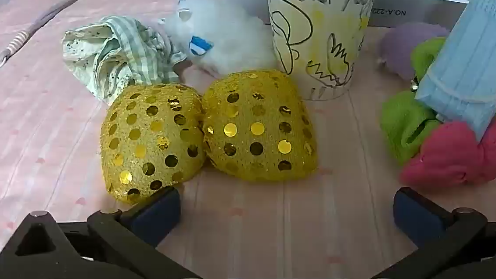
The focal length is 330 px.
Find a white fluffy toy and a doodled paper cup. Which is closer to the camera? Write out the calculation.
White fluffy toy: at (221, 35), depth ≈ 19.2 cm
Doodled paper cup: at (319, 20), depth ≈ 17.1 cm
Comparison: 17.1 < 19.2
Closer to the camera: doodled paper cup
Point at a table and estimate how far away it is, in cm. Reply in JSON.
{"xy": [28, 134], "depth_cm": 17.8}
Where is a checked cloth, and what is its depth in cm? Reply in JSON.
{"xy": [120, 54], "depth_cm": 16.3}
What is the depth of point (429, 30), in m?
0.221
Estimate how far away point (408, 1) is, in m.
0.274
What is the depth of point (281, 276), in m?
0.124
